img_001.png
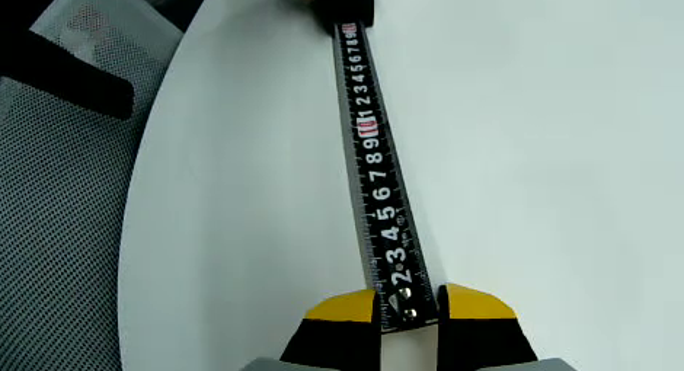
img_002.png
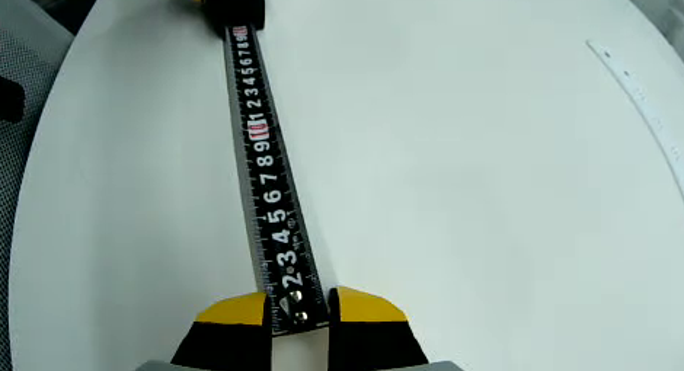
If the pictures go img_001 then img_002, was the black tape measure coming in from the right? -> yes
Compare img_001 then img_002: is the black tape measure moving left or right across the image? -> left
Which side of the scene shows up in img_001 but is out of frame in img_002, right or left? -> left
